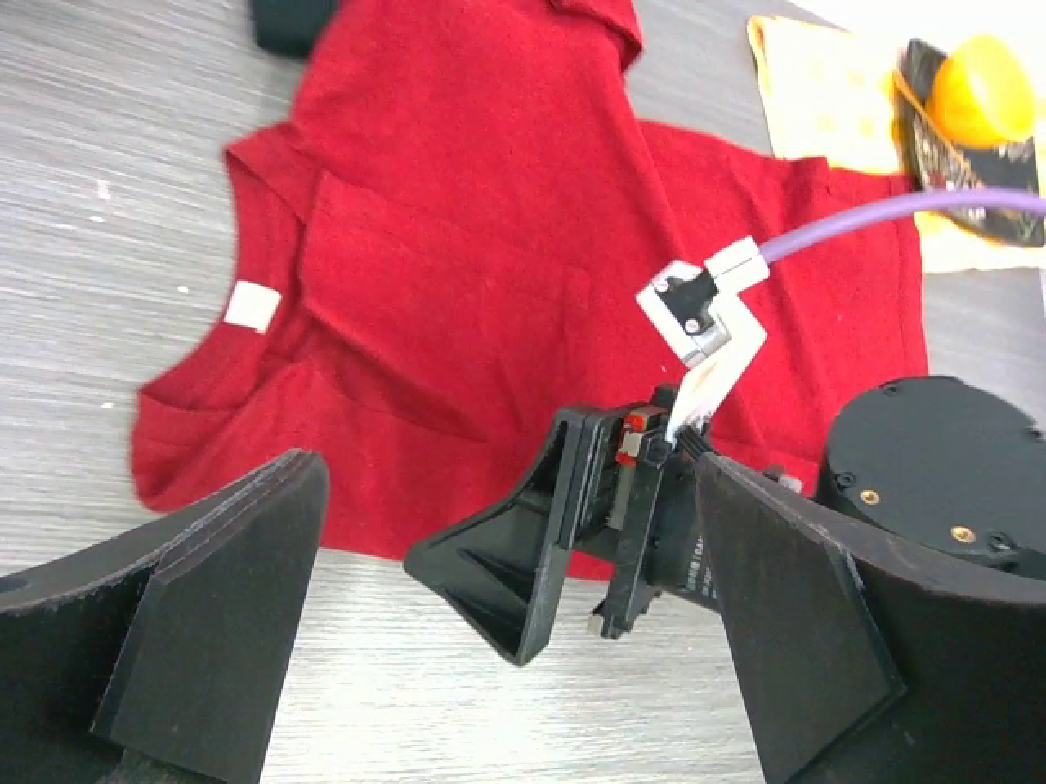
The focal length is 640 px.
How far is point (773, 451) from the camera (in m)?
0.484
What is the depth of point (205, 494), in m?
0.329
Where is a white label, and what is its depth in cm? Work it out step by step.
Position in the image: (254, 304)
Edge pixels: (229, 299), (273, 314)
Size in the image = √((273 − 229)² + (314 − 299)²) = 46 px
True size ≈ 2.4 cm
Depth = focal length × true size ÷ size in the image = 640 × 2.4 ÷ 46 = 33.4 cm
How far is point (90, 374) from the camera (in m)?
0.323
